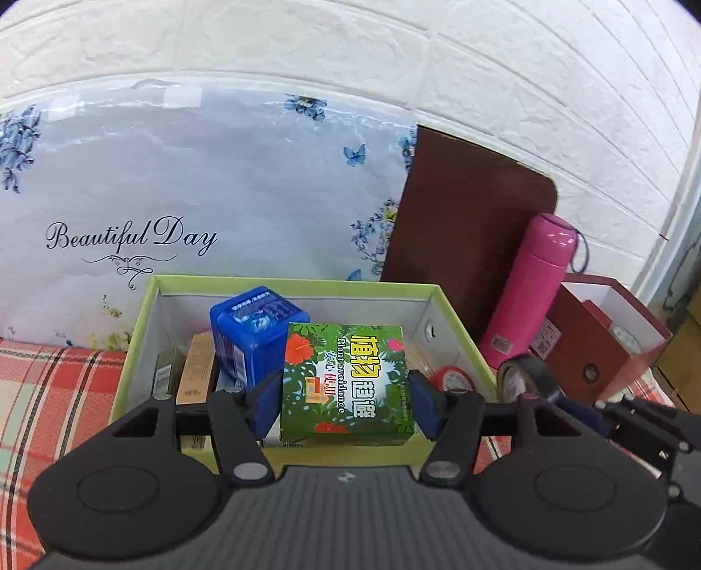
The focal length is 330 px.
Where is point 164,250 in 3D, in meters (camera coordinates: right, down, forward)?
(-0.153, -0.039, 0.244)

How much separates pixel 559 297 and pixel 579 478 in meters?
0.408

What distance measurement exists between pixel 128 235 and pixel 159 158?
0.239ft

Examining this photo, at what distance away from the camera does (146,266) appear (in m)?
0.248

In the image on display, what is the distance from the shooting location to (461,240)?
31.7cm

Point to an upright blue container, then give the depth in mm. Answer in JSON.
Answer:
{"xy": [254, 333], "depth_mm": 203}

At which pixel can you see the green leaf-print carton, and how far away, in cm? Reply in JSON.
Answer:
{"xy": [346, 382], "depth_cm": 13.5}

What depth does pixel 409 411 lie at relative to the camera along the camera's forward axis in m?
0.128

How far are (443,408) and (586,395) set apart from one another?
0.365 m

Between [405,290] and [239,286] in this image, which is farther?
[405,290]

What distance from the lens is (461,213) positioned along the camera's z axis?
299 millimetres

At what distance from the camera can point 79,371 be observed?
243mm

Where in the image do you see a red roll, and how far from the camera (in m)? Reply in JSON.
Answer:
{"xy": [451, 379], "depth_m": 0.251}

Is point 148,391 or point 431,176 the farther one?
point 431,176

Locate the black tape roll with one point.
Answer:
(530, 377)

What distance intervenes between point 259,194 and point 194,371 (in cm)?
14.5

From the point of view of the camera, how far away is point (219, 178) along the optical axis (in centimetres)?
22.3

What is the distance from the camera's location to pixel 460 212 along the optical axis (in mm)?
297

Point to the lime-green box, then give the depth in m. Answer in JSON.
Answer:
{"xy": [455, 324], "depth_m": 0.293}

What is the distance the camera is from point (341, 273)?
304 mm

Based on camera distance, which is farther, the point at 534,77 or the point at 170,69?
the point at 534,77

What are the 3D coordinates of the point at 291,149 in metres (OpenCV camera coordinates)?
(-0.041, -0.110, 0.225)
